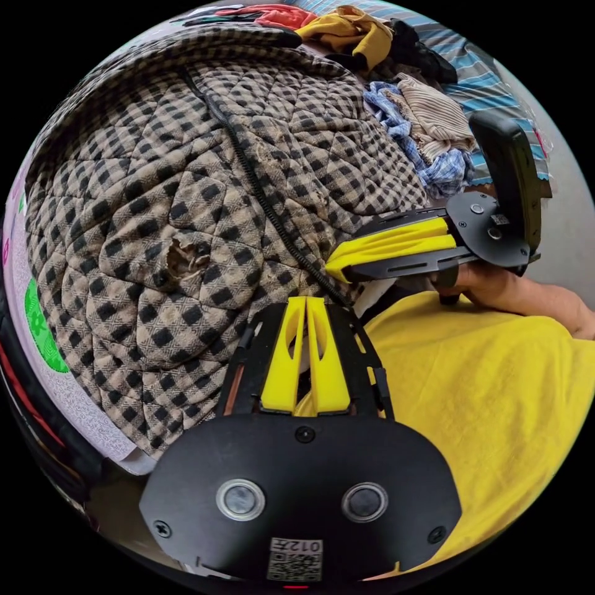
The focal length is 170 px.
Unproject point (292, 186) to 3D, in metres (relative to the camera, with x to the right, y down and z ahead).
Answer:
(-0.007, -0.092, 0.121)

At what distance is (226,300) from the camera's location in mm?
113

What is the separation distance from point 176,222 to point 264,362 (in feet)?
0.345

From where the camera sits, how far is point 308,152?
0.125 metres

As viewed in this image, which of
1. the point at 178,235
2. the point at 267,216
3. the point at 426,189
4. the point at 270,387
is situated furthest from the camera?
the point at 426,189

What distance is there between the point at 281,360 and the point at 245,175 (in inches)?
5.31

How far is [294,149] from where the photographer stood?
11.8 cm

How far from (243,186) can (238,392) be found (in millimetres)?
137

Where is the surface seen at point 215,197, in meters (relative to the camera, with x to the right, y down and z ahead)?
(-0.060, -0.074, 0.102)

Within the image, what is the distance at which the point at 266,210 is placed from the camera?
12.4 centimetres

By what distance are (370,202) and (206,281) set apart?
0.575 feet

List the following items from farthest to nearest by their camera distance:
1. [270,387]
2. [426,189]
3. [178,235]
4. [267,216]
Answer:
[426,189], [267,216], [178,235], [270,387]

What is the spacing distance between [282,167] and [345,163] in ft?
0.251

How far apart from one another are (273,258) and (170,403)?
14.2cm

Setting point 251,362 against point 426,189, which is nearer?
point 251,362

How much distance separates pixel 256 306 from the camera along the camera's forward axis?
13.1 centimetres

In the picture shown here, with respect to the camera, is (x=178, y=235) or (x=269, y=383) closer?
(x=269, y=383)

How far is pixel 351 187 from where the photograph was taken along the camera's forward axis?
5.78 inches

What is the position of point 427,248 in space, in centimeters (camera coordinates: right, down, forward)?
(8.5, -3.6, 9.4)

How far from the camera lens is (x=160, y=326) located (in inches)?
3.56

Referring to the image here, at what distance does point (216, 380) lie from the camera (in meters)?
0.119

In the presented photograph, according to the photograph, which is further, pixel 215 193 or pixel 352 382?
pixel 215 193

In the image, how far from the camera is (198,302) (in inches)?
4.13
